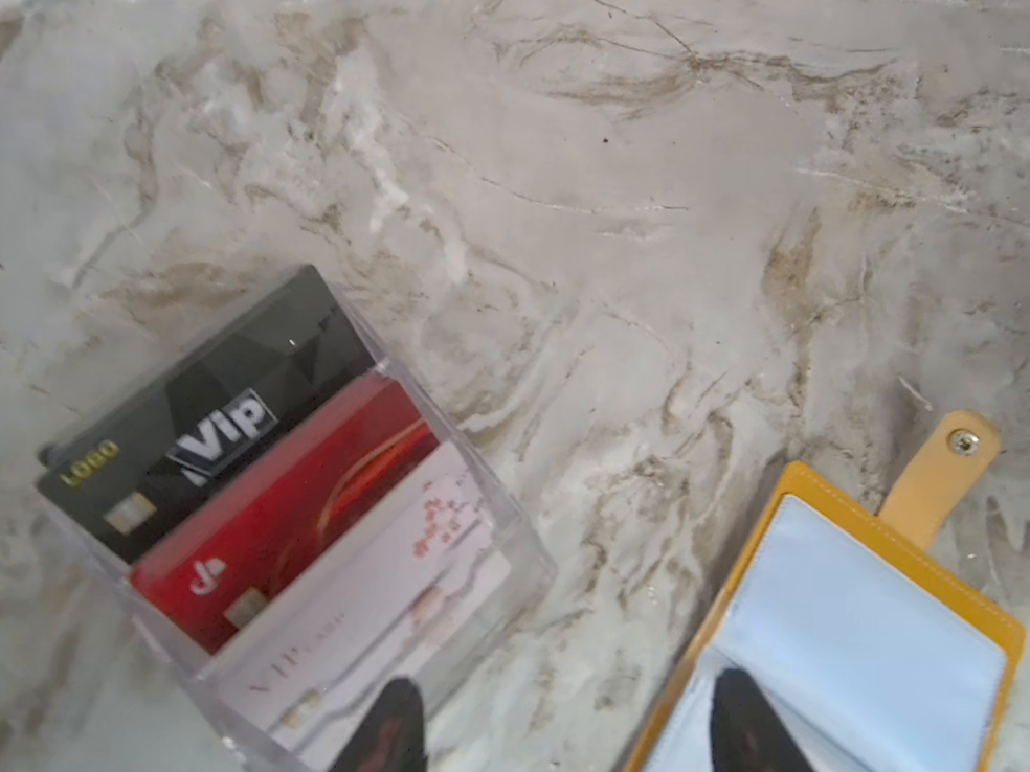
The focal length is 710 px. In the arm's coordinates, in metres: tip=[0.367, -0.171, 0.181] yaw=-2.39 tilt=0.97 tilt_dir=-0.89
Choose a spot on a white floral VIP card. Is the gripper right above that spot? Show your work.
White floral VIP card: pixel (359, 623)
Spot straight below the gripper: (509, 733)
Offset right in the picture ≈ -0.048 m
Offset up in the picture ≈ 0.029 m
Picture right, in the arm's axes = (cos(yaw), sin(yaw)) = (cos(-2.39), sin(-2.39)) = (-0.731, -0.683)
Picture up, in the arm's axes = (-sin(yaw), cos(yaw)) = (0.683, -0.731)
Move = offset right × picture right + offset up × picture up = -0.048 × (-0.731, -0.683) + 0.029 × (0.683, -0.731) = (0.055, 0.012) m
New position = tip + move = (0.367, -0.171) + (0.055, 0.012) = (0.422, -0.159) m
Distance to move = √(0.055² + 0.012²) = 0.056 m
Lined up (within 0.02 m)? 0.056 ≥ 0.02, so no
